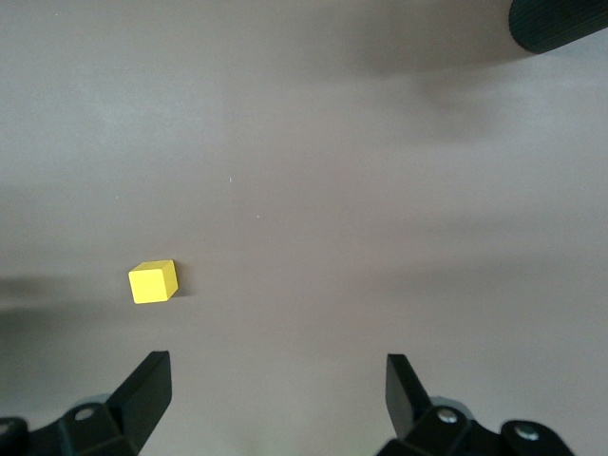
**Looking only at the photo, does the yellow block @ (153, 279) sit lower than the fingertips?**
No.

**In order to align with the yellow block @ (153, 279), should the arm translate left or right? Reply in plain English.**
Hmm, left.

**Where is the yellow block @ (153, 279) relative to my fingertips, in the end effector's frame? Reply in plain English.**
Move 0.202 m to the left, 0.052 m down and 0.352 m forward.

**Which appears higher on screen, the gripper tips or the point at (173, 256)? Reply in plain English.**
In the frame, the point at (173, 256) appears higher than the gripper tips.

